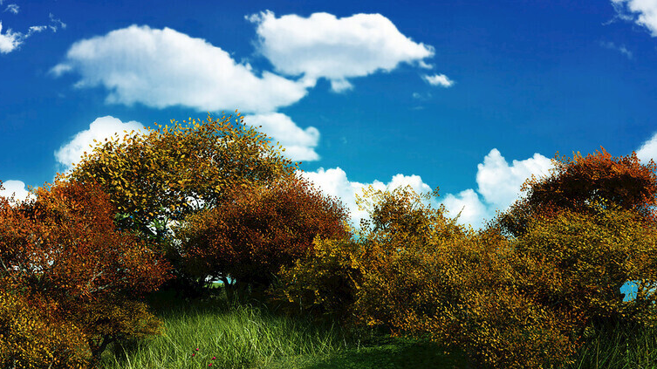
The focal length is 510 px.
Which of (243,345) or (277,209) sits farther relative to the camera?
(277,209)

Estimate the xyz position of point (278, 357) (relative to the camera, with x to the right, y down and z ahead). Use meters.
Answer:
(-1.01, 3.51, 10.12)

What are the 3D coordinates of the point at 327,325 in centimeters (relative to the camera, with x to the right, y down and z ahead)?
(-3, 328, 1168)

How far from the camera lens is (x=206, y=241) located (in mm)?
14400

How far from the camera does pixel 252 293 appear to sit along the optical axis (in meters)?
15.1

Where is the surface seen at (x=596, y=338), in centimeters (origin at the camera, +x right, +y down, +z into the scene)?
(402, 233, 799)

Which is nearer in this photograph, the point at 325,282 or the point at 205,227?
the point at 325,282

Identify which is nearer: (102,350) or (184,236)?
(102,350)

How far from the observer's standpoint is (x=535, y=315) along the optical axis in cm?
676

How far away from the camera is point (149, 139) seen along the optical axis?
56.7 feet

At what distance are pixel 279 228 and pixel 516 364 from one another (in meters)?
8.04

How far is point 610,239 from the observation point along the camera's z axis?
7779mm

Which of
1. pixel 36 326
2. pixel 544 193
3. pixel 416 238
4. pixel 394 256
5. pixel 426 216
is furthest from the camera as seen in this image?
pixel 544 193

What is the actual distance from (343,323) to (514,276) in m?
4.54

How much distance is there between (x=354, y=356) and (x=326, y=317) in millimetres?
2167

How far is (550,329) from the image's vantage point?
6.66m

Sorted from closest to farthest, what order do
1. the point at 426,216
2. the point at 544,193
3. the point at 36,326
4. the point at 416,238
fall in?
the point at 36,326
the point at 416,238
the point at 426,216
the point at 544,193

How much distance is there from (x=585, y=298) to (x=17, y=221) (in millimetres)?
9900

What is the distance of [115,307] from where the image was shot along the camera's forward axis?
33.0 feet

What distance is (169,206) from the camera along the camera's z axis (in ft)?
56.3

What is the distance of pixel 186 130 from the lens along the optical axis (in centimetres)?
1791

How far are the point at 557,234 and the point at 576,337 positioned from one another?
5.95 ft

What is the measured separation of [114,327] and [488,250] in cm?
742
